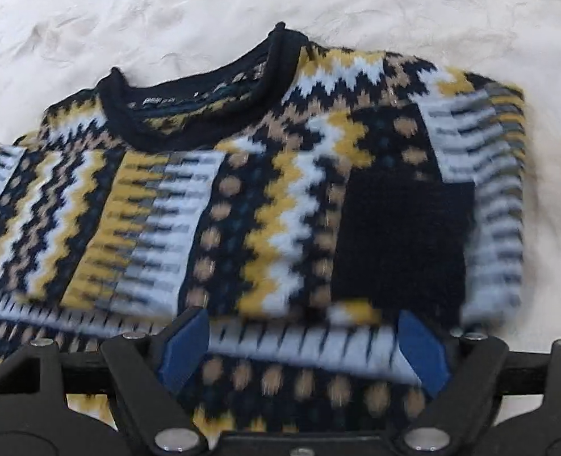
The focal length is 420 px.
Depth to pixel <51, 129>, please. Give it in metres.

Approx. 0.336 metres.

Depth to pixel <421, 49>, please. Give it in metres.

Approx. 0.240 metres.

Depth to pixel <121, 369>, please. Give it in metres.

Approx. 0.079 metres.

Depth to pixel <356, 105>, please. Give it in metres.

Approx. 0.233 metres.

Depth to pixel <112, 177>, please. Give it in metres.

Approx. 0.275 metres.

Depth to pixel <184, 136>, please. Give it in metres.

Approx. 0.272 metres.

